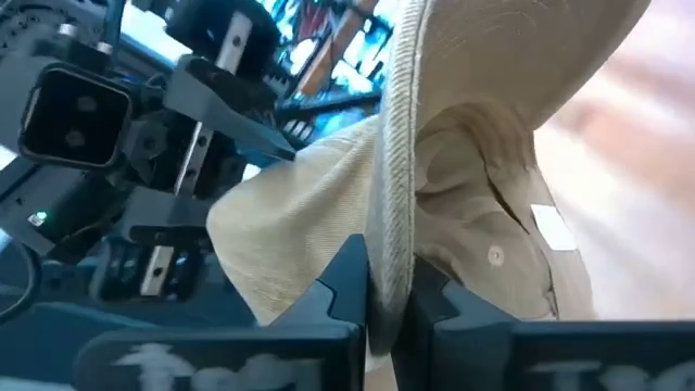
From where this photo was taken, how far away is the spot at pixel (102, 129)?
16.4 centimetres.
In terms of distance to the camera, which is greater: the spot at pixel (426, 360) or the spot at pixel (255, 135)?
The spot at pixel (255, 135).
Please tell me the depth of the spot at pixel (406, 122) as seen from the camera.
7.5 centimetres.
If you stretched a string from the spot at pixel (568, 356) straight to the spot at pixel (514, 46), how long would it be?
13.9 centimetres.
